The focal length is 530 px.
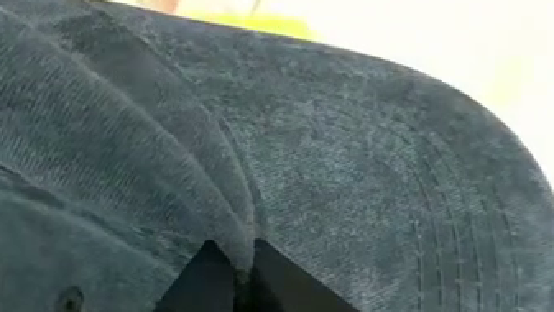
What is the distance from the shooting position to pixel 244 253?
9.5 cm

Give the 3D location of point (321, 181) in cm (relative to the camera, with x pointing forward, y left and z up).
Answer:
(12.9, -1.0, -0.6)

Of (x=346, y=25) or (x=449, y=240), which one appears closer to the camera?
(x=449, y=240)

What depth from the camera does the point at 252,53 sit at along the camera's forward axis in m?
0.137

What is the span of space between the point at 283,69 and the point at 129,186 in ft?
0.174

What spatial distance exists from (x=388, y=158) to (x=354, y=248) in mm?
25

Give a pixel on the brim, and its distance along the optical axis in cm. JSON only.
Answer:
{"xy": [461, 250], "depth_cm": 13.6}

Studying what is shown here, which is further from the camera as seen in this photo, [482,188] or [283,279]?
[482,188]

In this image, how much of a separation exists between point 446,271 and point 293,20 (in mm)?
246

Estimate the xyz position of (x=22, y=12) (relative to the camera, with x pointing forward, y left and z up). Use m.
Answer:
(0.116, 0.059, 0.034)

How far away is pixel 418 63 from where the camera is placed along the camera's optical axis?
372 mm

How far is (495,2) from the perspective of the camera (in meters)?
0.379

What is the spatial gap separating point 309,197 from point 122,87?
50 millimetres

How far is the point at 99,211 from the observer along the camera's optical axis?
109 millimetres

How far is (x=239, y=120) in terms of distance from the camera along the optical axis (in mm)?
129

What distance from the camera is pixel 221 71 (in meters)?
0.133

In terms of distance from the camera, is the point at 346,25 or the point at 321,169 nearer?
the point at 321,169

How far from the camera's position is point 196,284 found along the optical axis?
0.080 m
